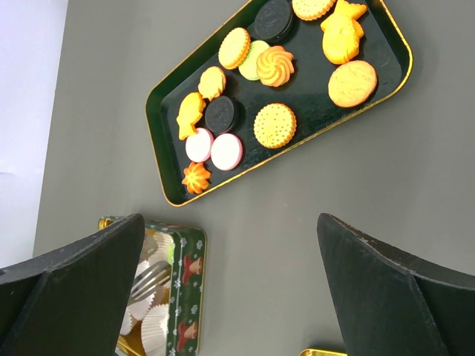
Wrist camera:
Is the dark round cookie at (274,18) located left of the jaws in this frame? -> Nope.
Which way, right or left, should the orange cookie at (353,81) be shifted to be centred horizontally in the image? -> left
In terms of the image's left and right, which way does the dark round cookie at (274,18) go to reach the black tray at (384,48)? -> right
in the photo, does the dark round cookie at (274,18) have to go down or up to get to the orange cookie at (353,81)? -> down
